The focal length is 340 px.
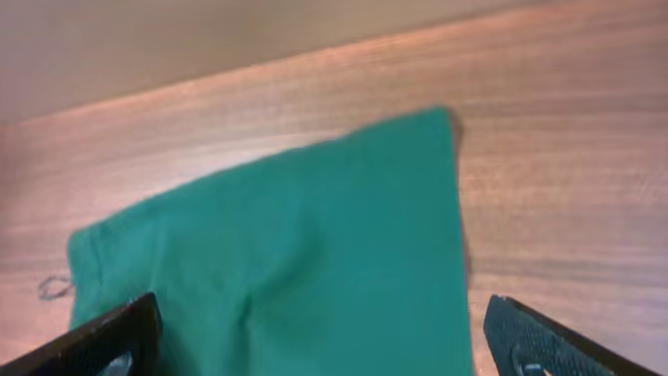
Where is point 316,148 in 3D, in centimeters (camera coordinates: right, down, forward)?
(-1.4, -3.8, 34.4)

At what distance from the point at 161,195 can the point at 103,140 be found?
0.519 feet

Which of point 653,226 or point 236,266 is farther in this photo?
point 236,266

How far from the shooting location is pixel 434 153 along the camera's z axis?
0.30 m

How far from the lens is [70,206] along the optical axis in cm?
46.9

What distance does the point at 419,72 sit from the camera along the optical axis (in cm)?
32.3

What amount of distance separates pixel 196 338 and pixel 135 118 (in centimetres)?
30.9

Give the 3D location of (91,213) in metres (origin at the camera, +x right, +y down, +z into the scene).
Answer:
(-0.320, 0.036, 0.448)

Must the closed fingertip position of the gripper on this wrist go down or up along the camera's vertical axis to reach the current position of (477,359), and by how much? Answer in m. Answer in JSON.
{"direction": "down", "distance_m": 0.092}

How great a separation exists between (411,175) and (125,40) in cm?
32.9

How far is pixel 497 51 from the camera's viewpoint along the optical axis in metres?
0.30

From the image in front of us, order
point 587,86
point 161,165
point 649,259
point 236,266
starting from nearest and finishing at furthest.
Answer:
point 649,259
point 587,86
point 236,266
point 161,165

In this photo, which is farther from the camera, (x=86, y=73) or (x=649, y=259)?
(x=86, y=73)

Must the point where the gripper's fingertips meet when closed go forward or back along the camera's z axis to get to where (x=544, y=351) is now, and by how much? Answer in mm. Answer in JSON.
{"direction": "back", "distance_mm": 24}

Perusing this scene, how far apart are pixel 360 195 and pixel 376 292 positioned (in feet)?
0.28

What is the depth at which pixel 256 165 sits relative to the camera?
367 millimetres

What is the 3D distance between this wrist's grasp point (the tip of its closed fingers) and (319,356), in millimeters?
224

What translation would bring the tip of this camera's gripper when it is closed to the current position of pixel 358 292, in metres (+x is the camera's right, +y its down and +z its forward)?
(0.024, 0.056, 0.197)

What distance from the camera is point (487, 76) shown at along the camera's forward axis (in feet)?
0.98

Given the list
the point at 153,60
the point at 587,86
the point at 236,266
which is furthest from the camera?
the point at 153,60

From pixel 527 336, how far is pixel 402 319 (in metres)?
0.21

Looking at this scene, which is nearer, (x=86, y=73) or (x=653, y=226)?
(x=653, y=226)

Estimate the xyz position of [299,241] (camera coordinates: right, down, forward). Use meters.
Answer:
(-0.030, 0.053, 0.324)

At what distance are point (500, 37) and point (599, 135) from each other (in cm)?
11.9

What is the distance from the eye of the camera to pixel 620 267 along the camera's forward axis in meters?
0.23

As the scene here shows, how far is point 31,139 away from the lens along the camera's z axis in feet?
1.81

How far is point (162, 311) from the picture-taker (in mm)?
364
